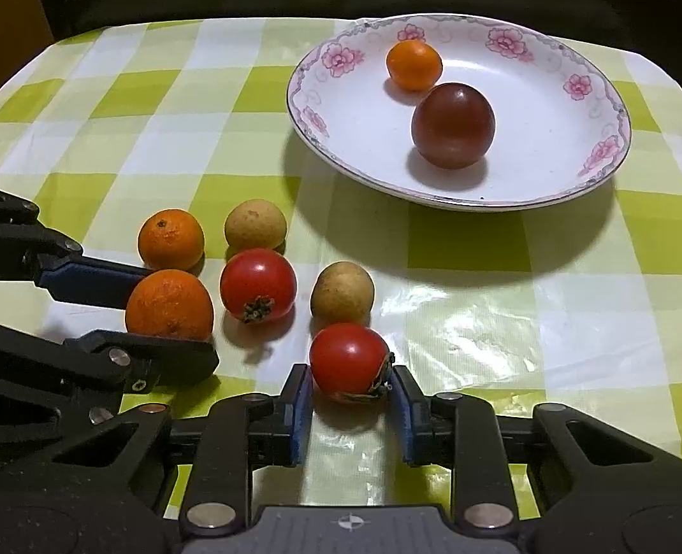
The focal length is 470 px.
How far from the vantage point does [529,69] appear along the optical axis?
0.258 m

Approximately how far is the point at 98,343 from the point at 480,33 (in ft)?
0.923

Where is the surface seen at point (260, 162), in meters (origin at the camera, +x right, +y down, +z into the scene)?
(-0.043, -0.061, 0.245)

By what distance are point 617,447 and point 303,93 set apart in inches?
8.57

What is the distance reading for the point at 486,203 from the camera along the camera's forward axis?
17.3 centimetres

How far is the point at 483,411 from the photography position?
9.4 centimetres

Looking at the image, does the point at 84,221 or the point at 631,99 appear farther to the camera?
the point at 631,99

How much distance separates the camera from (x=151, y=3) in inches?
13.50

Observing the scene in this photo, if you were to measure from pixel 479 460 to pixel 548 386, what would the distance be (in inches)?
4.17

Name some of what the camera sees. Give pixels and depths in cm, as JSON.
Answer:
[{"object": "red tomato", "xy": [350, 362], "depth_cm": 13.9}, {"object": "flowered white plate", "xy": [478, 204], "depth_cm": 17.3}]

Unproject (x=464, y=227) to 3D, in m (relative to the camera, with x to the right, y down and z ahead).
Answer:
(0.057, -0.022, 0.210)

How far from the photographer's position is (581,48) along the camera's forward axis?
0.936ft

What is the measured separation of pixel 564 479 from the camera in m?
0.064

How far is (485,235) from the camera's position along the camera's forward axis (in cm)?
20.6

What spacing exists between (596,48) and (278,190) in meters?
0.261

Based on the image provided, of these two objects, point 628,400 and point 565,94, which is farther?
point 565,94

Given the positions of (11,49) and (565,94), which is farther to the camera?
(11,49)

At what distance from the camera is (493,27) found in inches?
10.43
